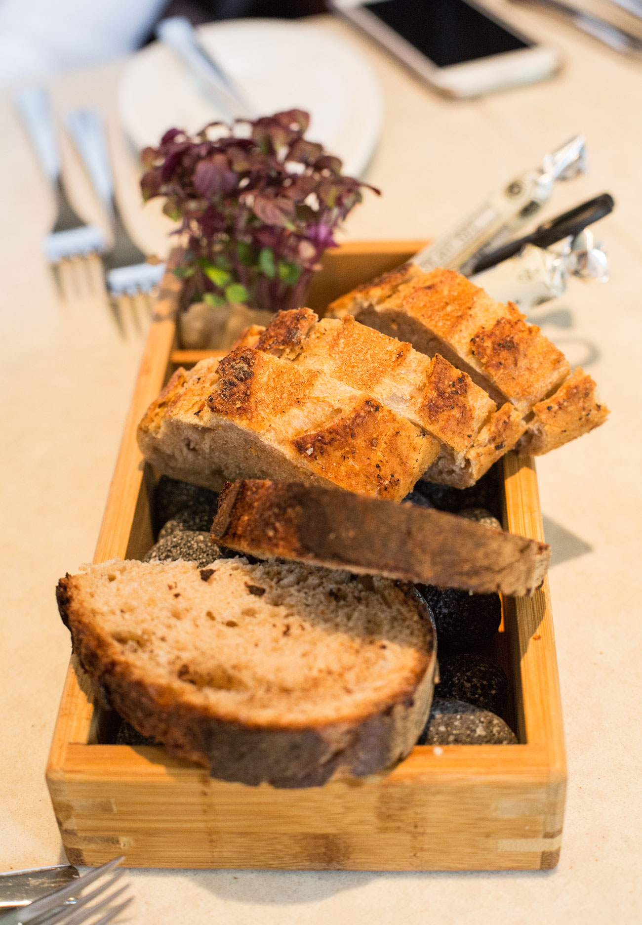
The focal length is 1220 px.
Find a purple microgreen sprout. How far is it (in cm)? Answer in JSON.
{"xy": [250, 207], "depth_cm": 52.1}
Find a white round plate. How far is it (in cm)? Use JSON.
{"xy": [262, 82], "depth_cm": 74.5}
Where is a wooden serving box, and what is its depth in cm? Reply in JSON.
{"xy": [338, 810], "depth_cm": 37.0}
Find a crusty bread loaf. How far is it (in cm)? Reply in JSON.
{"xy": [257, 664], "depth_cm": 37.7}
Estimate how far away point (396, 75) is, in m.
0.80
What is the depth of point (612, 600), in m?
0.47
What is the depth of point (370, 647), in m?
0.38
